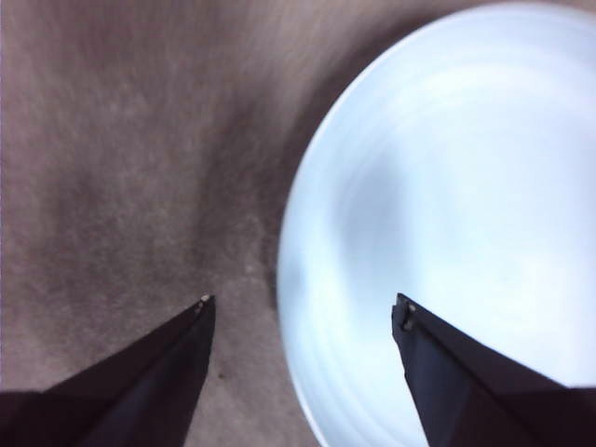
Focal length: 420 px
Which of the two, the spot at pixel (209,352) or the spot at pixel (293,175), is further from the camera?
Probably the spot at pixel (293,175).
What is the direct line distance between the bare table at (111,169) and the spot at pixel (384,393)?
Around 13.1 centimetres, point to point.
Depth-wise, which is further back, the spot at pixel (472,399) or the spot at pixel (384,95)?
The spot at pixel (384,95), I'd say.
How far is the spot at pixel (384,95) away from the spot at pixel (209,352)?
roughly 10.5 centimetres
